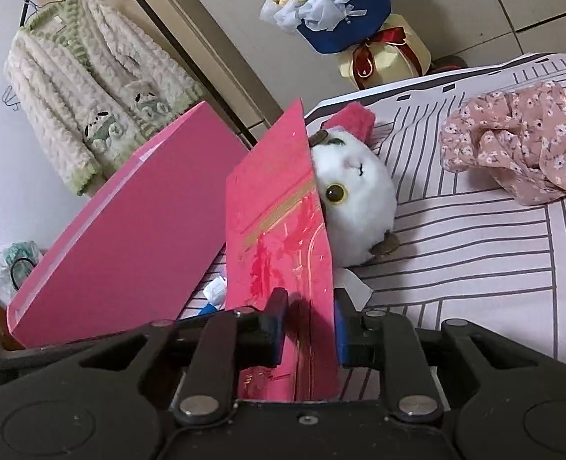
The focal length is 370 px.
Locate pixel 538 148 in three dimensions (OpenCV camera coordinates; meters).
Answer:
(0.125, -0.039, 0.147)

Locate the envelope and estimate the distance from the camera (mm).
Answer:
[282, 229], 165 mm

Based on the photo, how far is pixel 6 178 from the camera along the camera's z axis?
1.28 meters

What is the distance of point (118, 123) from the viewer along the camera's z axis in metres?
1.04

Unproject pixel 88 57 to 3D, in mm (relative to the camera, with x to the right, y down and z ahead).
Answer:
(-651, -555, 1001)

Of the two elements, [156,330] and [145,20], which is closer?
[156,330]

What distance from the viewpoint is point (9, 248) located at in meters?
1.24

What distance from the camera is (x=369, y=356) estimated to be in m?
0.09

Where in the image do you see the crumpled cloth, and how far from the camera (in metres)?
[540,139], 0.145 metres

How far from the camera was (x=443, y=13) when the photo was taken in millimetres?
711

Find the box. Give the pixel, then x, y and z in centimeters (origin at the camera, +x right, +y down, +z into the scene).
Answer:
[129, 238], at (-12.8, 0.8, 28.9)

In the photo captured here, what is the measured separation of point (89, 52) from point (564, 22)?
1380 mm

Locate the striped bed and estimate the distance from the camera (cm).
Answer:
(560, 268), 12.9 cm

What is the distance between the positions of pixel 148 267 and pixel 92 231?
58 millimetres

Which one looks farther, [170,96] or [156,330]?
[170,96]

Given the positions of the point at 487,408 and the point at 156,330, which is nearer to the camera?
the point at 487,408

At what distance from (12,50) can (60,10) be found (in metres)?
0.22

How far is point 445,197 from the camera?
0.21m

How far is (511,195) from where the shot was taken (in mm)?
178

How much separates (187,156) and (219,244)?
0.09 m

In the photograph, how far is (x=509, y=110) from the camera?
166 mm

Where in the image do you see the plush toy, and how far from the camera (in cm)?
(356, 194), 18.0 cm
